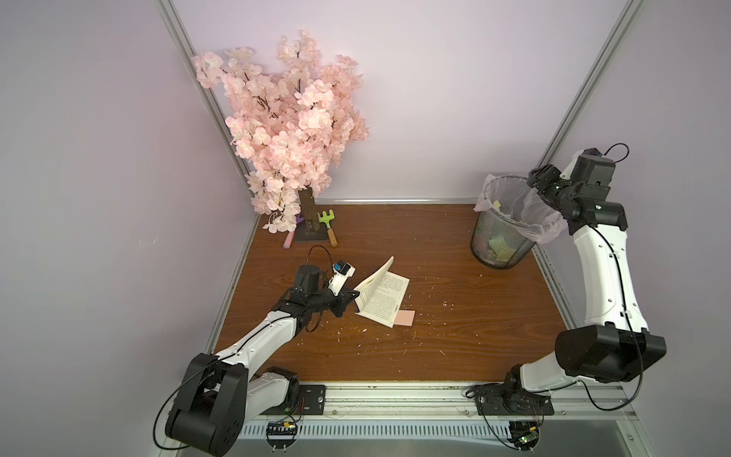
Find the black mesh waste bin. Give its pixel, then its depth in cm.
(498, 242), 94.3 cm
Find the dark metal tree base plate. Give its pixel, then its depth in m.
(302, 234), 1.128 m
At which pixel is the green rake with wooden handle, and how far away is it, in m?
(325, 218), 1.164 m
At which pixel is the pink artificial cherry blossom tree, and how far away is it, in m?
(294, 125), 0.660 m
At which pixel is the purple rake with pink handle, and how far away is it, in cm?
(287, 244), 107.4 cm
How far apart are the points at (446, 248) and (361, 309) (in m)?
0.416
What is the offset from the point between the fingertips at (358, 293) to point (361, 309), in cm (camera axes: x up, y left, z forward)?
-6.1, -0.6, 3.5
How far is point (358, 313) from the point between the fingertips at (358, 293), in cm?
9.2
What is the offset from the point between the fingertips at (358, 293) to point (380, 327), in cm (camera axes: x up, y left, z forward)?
-11.5, -6.9, 3.1
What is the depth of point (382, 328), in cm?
87.8
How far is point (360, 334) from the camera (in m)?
0.867
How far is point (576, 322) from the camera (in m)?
0.935
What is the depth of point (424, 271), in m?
1.022
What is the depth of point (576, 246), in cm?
51.6
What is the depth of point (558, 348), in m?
0.492
